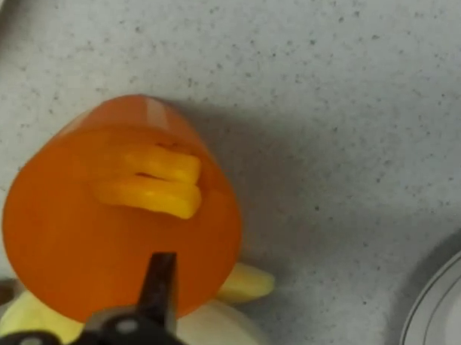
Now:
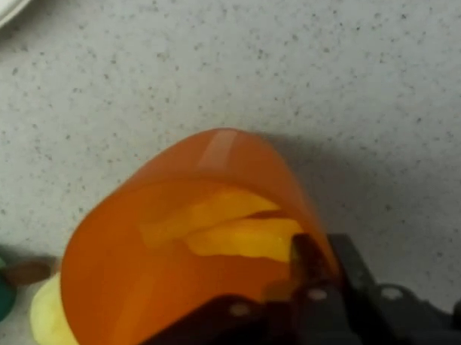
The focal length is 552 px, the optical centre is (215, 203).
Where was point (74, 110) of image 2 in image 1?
[23, 144]
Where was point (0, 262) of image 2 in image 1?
out of view
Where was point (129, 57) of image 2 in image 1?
[70, 93]
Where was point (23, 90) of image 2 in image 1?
out of view
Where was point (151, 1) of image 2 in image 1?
[86, 41]
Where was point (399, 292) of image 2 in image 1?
on the gripper
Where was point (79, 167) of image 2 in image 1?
hidden
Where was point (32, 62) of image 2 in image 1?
out of view
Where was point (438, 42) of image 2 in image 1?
[344, 61]
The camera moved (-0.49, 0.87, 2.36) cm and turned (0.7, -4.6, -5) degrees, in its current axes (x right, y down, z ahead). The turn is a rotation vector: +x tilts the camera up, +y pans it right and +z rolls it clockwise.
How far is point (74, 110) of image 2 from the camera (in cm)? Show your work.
In image 1: (23, 144)
Lens distortion: small
Corrected for the turn = (23, 144) rotated by (-0.7, 4.6, 5) degrees = (77, 138)
Shift in y = 138 - 110 = 28 px
Pixels from centre = 138 - 203 = -65 px
Depth = (focal length * move down - pixels from centre * move ahead) / shift = (552 * 0.87 - (-65) * 2.36) / 28 = (480.24 - (-153.4)) / 28 = 633.64 / 28 = 22.6 cm
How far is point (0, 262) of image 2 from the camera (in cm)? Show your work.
In image 1: out of view, so can't triangulate
Depth ≈ 24.5 cm
